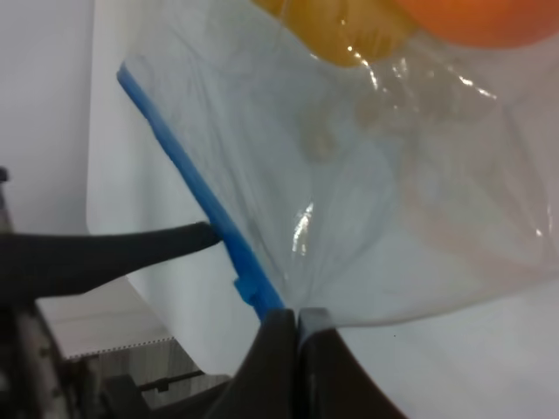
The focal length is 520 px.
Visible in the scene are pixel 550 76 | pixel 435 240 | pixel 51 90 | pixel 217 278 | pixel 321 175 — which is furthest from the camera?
pixel 51 90

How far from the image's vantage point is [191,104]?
0.422 m

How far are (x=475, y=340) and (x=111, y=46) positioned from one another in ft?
1.622

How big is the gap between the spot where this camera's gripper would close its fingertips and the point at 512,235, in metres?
0.138

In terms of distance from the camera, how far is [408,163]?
26.0 centimetres

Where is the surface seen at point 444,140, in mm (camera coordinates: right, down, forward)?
(77, -34, 244)

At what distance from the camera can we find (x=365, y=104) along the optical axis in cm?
28.1

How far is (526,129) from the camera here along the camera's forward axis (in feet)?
0.695

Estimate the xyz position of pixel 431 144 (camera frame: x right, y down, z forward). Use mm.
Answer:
(73, -32, 249)

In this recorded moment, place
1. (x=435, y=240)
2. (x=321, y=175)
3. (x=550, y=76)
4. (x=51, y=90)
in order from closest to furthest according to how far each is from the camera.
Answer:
(x=550, y=76)
(x=435, y=240)
(x=321, y=175)
(x=51, y=90)

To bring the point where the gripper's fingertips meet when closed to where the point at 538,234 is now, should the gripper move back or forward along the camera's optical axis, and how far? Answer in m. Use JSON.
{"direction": "forward", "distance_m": 0.090}

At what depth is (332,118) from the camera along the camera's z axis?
302 millimetres

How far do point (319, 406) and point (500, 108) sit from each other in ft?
0.589

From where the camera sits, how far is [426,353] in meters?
0.254

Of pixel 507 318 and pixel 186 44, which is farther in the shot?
pixel 186 44

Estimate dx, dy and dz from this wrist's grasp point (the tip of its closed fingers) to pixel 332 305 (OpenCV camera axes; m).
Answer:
(0.027, 0.022, 0.180)

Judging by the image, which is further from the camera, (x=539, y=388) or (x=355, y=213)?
(x=355, y=213)

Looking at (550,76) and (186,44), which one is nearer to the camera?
(550,76)

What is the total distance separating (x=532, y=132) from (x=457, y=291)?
0.077m

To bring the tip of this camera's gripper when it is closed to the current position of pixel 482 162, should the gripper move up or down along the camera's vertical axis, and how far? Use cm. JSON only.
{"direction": "up", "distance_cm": 5.2}

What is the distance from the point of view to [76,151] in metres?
0.669

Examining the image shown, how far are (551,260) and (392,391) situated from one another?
0.110 meters

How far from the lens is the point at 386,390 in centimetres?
27.5

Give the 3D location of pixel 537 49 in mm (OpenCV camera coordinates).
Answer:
(101, -63, 206)

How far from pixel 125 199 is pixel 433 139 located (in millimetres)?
389

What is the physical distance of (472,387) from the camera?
23.5 centimetres

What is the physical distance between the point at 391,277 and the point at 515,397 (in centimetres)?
7.8
